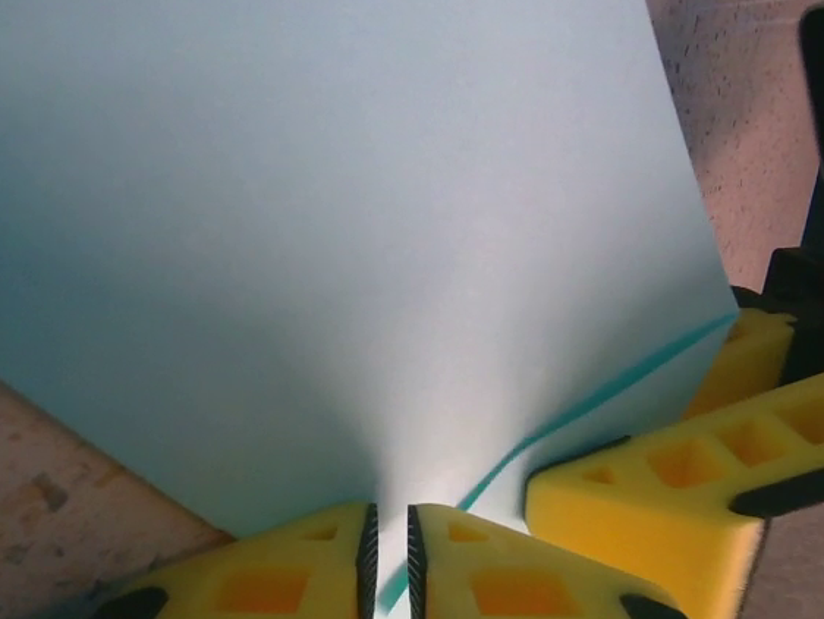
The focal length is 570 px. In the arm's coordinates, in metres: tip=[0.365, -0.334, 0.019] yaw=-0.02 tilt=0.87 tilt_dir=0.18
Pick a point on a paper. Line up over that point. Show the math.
Paper: pixel (307, 235)
Spot straight below the gripper: (377, 520)
Offset right in the image: about -0.012 m
Offset up in the image: about 0.050 m
Image right, in the arm's axes = (cos(yaw), sin(yaw)) = (cos(-0.02), sin(-0.02)) = (1.000, -0.020)
Image up, in the arm's axes = (-sin(yaw), cos(yaw)) = (0.020, 1.000)
Move = offset right * image right + offset up * image up = -0.012 * (1.000, -0.020) + 0.050 * (0.020, 1.000) = (-0.011, 0.050) m
New position = tip + move = (0.365, -0.334) + (-0.011, 0.050) = (0.354, -0.284) m
Distance to move = sqrt((-0.011)^2 + 0.050^2) = 0.051 m
Lined up before moving (within 0.02 m)? 0.051 >= 0.02, so no
